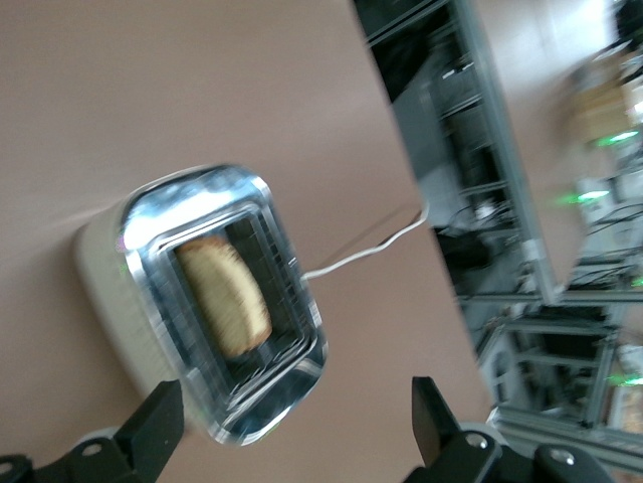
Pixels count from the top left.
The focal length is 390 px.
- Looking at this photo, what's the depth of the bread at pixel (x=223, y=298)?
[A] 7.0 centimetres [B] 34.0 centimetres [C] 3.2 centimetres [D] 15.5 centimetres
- B
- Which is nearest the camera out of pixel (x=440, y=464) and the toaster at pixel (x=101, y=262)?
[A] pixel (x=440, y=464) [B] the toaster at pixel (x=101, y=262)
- A
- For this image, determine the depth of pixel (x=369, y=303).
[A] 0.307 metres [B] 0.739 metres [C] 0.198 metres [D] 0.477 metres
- B
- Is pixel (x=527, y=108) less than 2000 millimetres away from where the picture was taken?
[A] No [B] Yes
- B
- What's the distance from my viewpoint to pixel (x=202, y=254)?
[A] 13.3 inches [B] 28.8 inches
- A
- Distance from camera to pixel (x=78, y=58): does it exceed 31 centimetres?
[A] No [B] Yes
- B
